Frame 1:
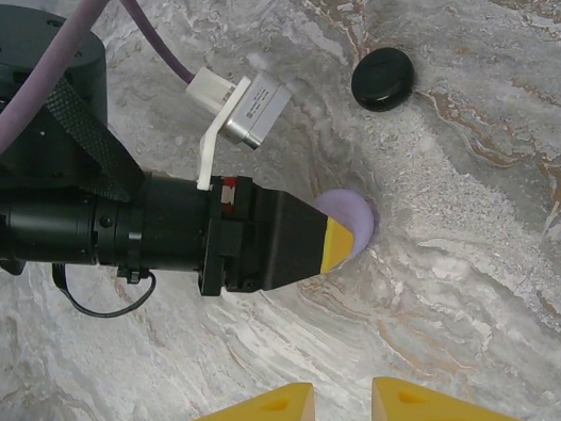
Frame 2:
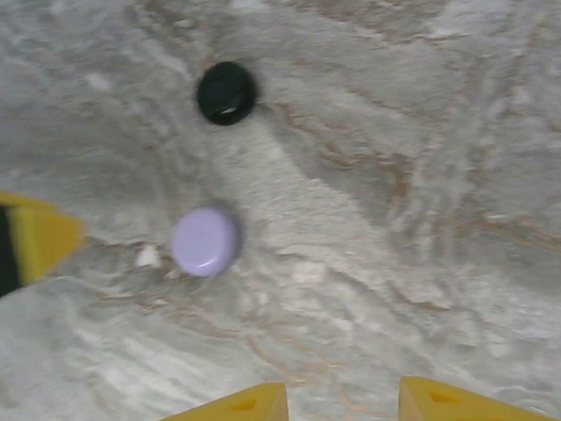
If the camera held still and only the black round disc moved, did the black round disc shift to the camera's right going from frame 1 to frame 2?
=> No.
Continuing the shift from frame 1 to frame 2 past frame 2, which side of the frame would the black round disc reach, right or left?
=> Left.
